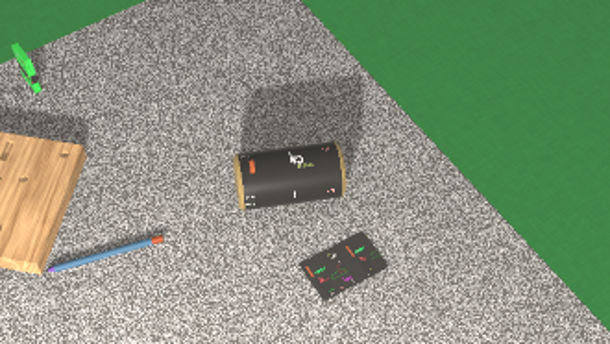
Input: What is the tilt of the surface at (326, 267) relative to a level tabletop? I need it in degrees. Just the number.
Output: 0
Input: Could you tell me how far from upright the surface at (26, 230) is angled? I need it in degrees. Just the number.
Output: 90
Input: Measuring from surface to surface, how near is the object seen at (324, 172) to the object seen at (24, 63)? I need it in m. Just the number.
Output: 0.29
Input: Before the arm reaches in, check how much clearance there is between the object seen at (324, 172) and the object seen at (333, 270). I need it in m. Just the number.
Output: 0.04
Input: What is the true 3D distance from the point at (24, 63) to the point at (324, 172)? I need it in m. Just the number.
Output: 0.40
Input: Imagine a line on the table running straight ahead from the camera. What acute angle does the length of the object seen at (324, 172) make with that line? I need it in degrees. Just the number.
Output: 76
